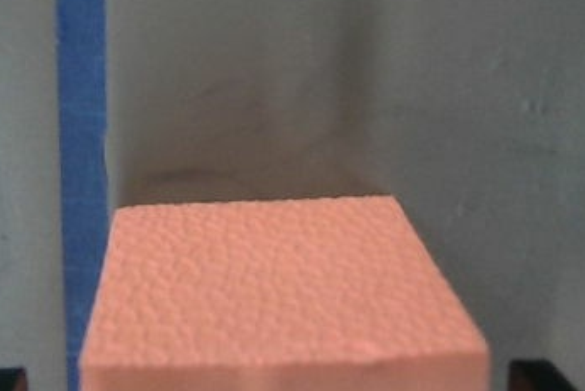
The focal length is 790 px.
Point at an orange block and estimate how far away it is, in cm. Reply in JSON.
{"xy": [281, 351], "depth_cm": 11.5}
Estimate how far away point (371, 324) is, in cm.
12.1
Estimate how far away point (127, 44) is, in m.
0.16
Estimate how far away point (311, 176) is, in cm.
16.7
